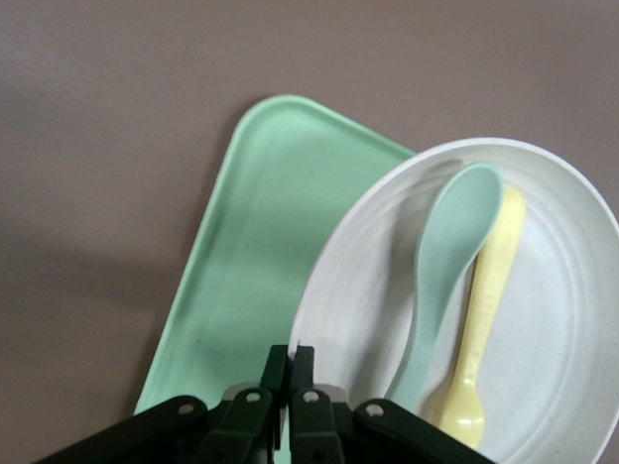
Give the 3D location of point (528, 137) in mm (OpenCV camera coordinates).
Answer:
(158, -68, 274)

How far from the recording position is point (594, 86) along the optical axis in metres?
0.29

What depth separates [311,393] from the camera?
4.69 inches

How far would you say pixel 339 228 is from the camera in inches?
6.60

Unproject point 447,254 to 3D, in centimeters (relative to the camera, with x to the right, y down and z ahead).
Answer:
(6.9, 1.1, 18.9)

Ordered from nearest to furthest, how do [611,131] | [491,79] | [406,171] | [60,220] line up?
[406,171], [60,220], [491,79], [611,131]

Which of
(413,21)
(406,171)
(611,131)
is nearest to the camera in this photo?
(406,171)

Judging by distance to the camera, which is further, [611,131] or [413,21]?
[611,131]

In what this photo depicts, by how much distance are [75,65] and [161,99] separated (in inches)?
1.60

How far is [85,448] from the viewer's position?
0.09 meters

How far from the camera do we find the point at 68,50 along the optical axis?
0.19 m

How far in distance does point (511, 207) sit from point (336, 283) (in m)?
0.10

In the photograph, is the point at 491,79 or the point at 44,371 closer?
the point at 44,371

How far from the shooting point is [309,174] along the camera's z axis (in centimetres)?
23.1

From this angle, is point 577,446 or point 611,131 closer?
point 577,446

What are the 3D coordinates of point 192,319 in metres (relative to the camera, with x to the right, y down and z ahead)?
(-0.068, 0.051, 0.224)

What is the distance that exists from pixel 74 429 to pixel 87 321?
0.07 meters

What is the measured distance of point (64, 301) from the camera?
20.5cm

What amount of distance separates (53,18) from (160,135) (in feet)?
0.22

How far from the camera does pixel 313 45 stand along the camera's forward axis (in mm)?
222

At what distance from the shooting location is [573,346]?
22.4cm

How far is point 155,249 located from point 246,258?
2.00 inches

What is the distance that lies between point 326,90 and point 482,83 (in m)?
0.11
